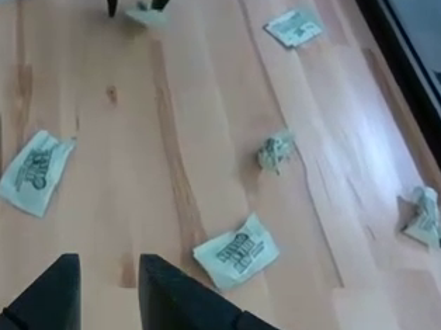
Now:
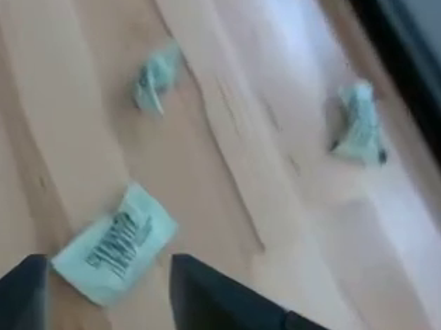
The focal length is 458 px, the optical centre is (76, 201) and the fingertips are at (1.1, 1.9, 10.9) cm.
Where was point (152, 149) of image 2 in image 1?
[268, 196]
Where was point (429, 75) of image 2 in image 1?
out of view
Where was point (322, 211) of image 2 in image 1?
[391, 271]
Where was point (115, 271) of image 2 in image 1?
[236, 268]
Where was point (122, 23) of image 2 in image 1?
[254, 112]
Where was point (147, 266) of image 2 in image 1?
[258, 271]
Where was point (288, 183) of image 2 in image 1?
[366, 245]
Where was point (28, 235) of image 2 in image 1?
[174, 231]
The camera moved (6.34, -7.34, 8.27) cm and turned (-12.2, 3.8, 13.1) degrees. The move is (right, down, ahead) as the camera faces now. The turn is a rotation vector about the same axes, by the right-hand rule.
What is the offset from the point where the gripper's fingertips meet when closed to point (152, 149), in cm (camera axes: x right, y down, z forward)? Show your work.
Same point in image 1: (268, 196)
Lens distortion: small
Without the rotation = (268, 196) rotated by (12.2, -3.8, -13.1) degrees = (222, 58)
Disparity in y = 58 - 149 = -91 px
Pixels from centre = 58 - 201 = -143 px
Depth = (focal length × move down - pixels from centre × move ahead) / disparity = (458 × (-7.34) - (-143) × 8.27) / (-91) = (-3361.72 - (-1182.61)) / (-91) = -2179.11 / (-91) = 23.9 cm
Right of the camera = (x - centre x) × depth / focal length = (152 - 76) × 23.9 / 458 = 4.0 cm
Down from the camera = (y - centre y) × depth / focal length = (149 - 201) × 23.9 / 458 = -2.7 cm
From the fingertips = (right, down, depth) - fingertips = (4.0, -2.7, 23.9) - (1.1, 1.9, 10.9) = (2.9, -4.6, 13.0) cm
If I closed now, would that point be between the fingertips? no
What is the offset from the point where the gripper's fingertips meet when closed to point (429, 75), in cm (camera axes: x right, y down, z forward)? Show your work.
Same point in image 1: out of view, so can't triangulate
Depth ≈ 26.6 cm
Right of the camera ≈ 20.8 cm
Down from the camera ≈ -7.4 cm
From the fingertips = (right, down, depth) - fingertips = (20.8, -7.4, 26.6) - (1.1, 1.9, 10.9) = (19.7, -9.3, 15.7) cm
If I closed now, would that point be between the fingertips? no
